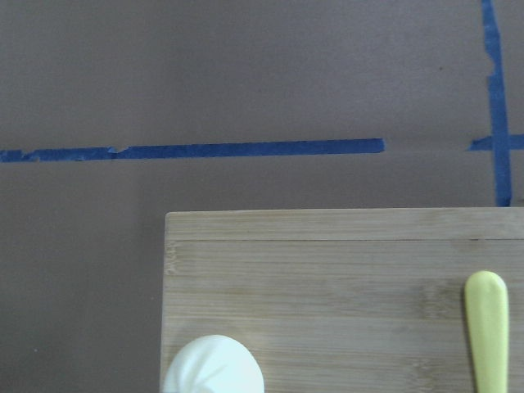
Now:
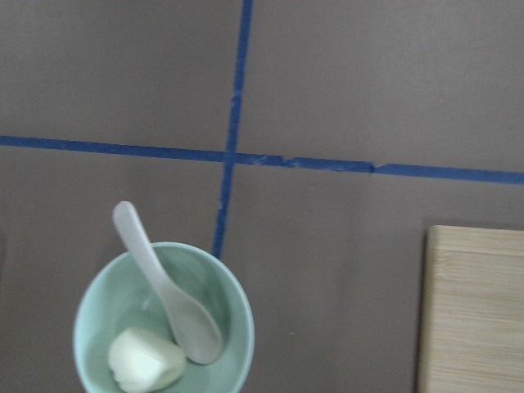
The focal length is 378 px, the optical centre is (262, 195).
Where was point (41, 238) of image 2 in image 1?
out of view
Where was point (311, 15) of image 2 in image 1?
out of view
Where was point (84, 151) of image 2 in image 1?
out of view
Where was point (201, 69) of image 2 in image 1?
out of view
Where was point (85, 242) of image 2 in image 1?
out of view
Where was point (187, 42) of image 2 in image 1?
out of view
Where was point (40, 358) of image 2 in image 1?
out of view
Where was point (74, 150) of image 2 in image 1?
out of view
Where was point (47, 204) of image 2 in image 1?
out of view
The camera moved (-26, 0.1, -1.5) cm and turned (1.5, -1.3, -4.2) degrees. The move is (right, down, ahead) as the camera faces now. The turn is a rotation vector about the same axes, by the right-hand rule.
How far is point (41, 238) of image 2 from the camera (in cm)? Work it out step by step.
In image 1: out of view, so can't triangulate
Estimated depth ≈ 35.4 cm
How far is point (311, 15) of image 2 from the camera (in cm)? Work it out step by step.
In image 1: out of view, so can't triangulate
Estimated depth ≈ 34.5 cm
